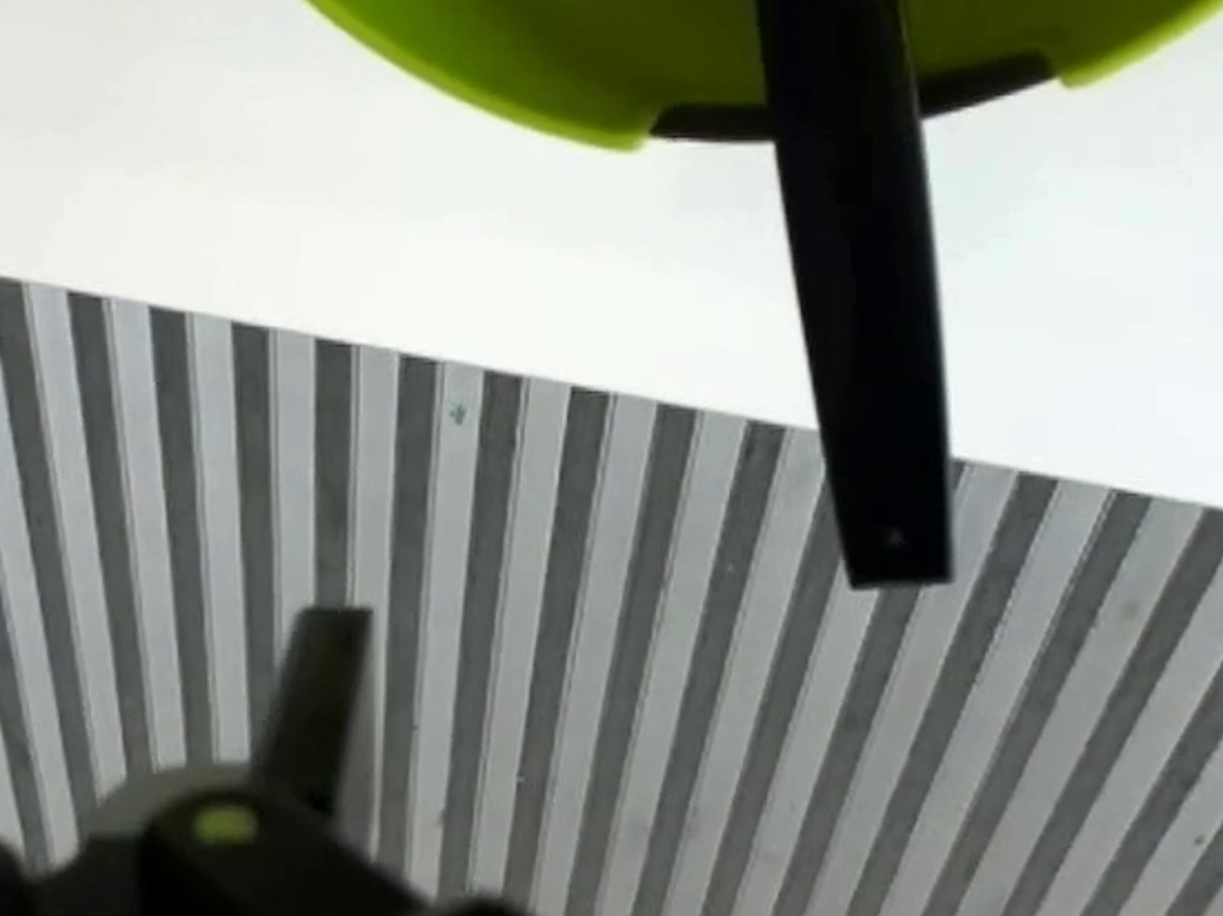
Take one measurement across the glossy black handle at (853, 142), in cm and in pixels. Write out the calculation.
True span ≈ 2.0 cm
Endpoints: (777, 153), (920, 133)
Span in pixels = √((920 − 777)² + (153 − 133)²) = 144 px
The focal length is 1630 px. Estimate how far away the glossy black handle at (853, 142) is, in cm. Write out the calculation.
Depth = focal length × true span / span in pixels = 1630 × 2.0 / 144 = 22.6 cm
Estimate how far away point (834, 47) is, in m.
0.224
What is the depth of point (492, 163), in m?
0.360
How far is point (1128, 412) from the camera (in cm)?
37.1
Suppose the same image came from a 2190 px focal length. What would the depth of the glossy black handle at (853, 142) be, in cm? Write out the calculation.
Depth = focal length × true span / span in pixels = 2190 × 2.0 / 144 = 30.4 cm
